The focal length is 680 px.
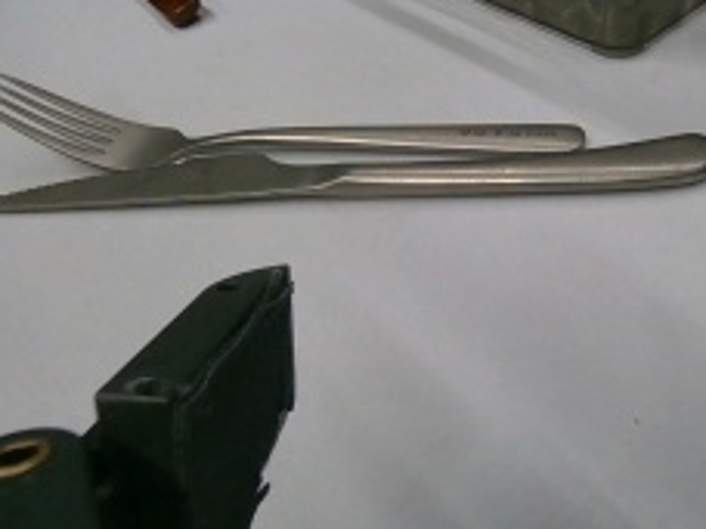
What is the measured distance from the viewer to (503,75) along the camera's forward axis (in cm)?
22.5

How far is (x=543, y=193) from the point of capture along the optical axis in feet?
0.601

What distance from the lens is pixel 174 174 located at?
0.722 ft

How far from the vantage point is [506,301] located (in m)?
0.161

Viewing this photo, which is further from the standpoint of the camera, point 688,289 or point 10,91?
point 10,91

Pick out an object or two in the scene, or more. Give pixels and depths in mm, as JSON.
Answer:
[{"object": "fork", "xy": [391, 137], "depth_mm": 211}]

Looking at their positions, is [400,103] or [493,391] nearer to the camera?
[493,391]

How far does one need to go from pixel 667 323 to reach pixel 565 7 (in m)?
0.129

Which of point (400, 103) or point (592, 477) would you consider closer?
point (592, 477)

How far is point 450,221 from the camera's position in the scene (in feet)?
0.605

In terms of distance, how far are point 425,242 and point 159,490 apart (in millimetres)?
122

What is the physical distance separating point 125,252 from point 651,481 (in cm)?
15.4

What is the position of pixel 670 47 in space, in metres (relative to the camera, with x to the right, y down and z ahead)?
(0.109, -0.075, 0.217)

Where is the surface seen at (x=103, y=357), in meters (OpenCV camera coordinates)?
(-0.061, 0.023, 0.180)

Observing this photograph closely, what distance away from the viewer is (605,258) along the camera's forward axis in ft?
0.534

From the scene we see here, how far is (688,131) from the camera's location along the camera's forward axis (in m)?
0.187

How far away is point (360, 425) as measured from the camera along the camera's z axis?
148 mm

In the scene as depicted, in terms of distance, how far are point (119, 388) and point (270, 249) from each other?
0.414 ft
